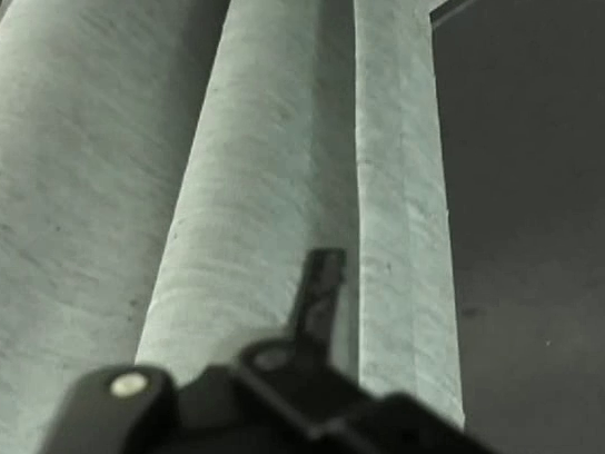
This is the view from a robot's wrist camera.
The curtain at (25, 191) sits 0.55 metres from the camera.
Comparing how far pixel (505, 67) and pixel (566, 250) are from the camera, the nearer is pixel (505, 67).
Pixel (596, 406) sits 2.65 metres from the camera.
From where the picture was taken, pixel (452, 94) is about 1.85 metres away.
